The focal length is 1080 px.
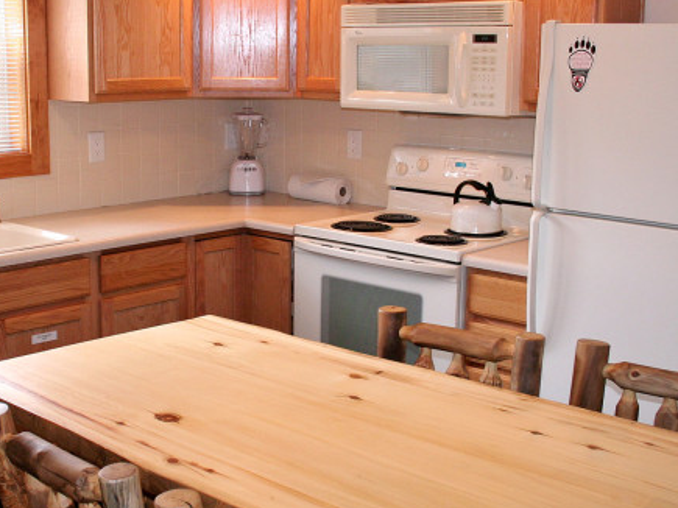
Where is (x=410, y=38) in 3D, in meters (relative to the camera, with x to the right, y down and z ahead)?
(0.26, -0.78, 3.95)

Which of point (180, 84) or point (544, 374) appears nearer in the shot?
point (544, 374)

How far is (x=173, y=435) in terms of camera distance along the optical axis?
1.88 metres

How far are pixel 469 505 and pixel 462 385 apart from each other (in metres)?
0.61

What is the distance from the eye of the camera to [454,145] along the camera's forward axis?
14.4 feet

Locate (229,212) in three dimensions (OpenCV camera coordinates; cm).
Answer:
(-45, -17, 449)

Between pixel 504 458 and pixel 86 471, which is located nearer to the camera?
pixel 86 471

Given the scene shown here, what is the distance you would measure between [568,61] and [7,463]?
2080 mm

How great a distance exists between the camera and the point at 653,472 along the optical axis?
1.82 meters

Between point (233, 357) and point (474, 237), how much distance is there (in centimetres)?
175

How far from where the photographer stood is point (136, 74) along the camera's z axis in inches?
164

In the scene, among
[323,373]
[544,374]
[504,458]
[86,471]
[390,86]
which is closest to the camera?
[86,471]

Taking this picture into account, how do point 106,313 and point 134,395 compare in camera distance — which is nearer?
point 134,395

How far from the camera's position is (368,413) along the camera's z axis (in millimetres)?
2045

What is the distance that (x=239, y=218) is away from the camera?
4345 mm

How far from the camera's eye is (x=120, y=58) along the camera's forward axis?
4.10 m

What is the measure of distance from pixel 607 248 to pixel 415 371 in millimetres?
1089

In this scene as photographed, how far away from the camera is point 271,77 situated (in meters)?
4.41

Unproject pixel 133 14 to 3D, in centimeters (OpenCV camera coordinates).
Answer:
(-79, -92, 411)

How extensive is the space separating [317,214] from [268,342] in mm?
1952

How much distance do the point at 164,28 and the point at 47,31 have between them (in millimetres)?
461

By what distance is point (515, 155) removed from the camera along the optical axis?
13.8 ft

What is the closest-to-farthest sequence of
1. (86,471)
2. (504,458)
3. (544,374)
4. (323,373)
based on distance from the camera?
(86,471)
(504,458)
(323,373)
(544,374)
